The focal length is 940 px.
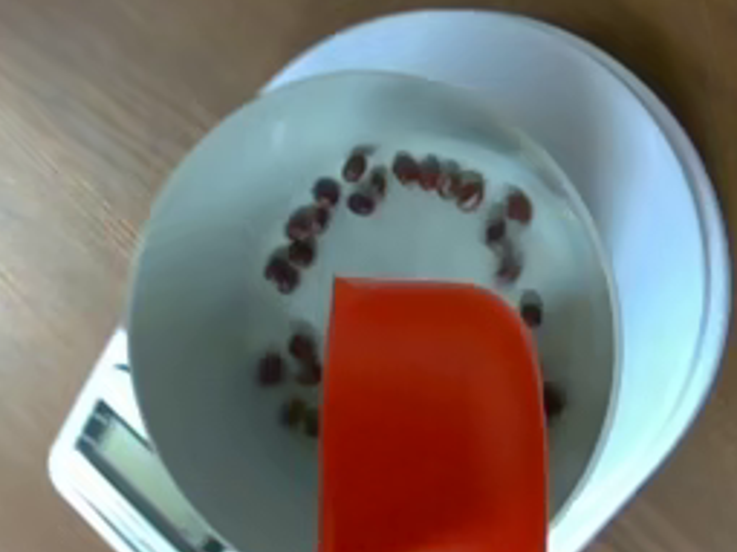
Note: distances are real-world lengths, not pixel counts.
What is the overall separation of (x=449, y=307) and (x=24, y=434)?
28.0cm

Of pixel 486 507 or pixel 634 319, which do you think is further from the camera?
pixel 634 319

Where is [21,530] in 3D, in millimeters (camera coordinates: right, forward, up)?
(-137, 358, -100)

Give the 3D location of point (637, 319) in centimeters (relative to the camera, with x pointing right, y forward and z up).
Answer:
(6.5, 23.3, -1.1)

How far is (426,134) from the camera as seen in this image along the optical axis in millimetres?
240

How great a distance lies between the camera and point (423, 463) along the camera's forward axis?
11.3 cm

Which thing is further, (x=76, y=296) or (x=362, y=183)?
(x=76, y=296)

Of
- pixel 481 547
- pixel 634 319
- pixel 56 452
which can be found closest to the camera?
pixel 481 547

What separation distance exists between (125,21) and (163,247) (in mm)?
130

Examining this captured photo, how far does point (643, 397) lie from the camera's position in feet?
0.768

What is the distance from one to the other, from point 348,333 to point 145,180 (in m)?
0.228

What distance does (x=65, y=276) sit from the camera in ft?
1.131

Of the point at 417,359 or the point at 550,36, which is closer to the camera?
the point at 417,359

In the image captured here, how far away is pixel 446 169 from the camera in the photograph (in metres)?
0.245

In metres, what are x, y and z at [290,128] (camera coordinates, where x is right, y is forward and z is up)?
(-0.019, 0.232, 0.036)

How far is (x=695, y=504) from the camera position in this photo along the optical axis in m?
0.268

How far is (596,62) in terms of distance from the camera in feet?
0.784

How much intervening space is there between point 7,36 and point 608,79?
0.750 feet

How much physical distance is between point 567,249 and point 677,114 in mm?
68

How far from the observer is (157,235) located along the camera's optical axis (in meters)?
0.232

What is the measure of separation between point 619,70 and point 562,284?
62 millimetres

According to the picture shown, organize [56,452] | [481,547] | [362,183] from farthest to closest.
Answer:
[56,452]
[362,183]
[481,547]

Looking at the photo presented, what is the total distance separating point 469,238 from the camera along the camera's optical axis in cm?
24.6
